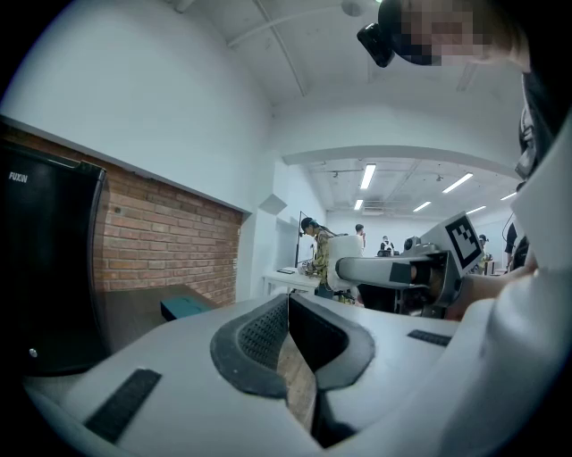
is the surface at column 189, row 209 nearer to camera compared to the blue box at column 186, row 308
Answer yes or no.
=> no
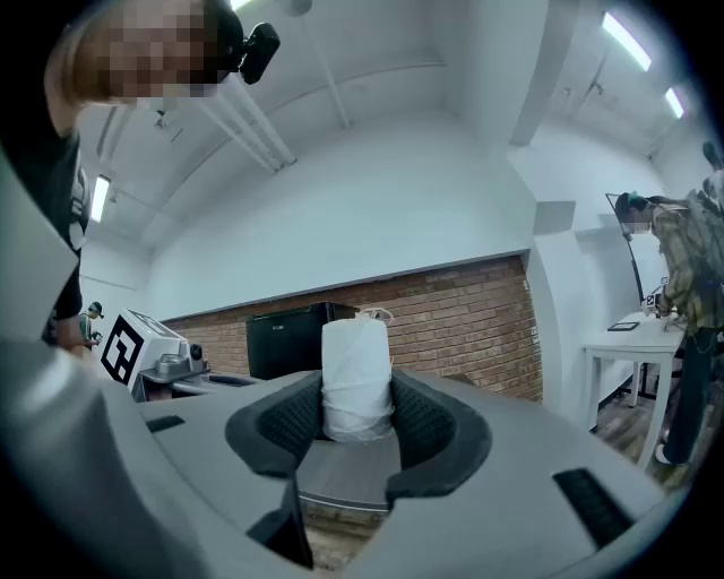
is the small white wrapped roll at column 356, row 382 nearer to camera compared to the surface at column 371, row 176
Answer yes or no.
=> yes
